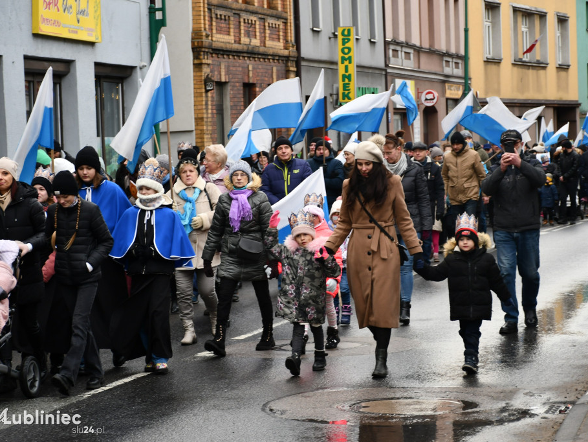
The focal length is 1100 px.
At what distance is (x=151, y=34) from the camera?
2318cm

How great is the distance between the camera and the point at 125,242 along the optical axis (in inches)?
376

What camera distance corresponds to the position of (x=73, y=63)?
21.6 meters

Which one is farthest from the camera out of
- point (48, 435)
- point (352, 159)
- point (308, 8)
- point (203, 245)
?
point (308, 8)

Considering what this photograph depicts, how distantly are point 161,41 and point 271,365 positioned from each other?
163 inches

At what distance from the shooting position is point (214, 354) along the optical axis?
1024 cm

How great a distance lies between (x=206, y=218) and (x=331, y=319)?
79.7 inches

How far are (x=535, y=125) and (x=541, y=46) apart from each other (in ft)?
16.2

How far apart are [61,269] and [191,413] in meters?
1.88

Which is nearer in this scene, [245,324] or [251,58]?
[245,324]

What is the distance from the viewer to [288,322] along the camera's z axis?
12188 mm

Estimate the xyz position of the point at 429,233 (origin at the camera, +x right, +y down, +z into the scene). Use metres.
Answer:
(1.58, 0.15, 12.82)

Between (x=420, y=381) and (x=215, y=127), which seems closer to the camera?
(x=420, y=381)

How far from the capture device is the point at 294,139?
1575 centimetres

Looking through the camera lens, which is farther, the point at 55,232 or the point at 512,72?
the point at 512,72

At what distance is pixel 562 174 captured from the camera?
26690mm

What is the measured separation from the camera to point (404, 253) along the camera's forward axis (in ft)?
30.4

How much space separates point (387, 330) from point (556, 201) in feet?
60.5

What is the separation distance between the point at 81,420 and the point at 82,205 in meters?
1.99

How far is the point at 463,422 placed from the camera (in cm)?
731

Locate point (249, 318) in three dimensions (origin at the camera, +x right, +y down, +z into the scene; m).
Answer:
(-0.51, 1.12, 12.65)

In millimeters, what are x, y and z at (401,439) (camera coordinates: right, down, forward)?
(675, 1369, 6936)

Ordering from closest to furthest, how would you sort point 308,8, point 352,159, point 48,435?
point 48,435
point 352,159
point 308,8
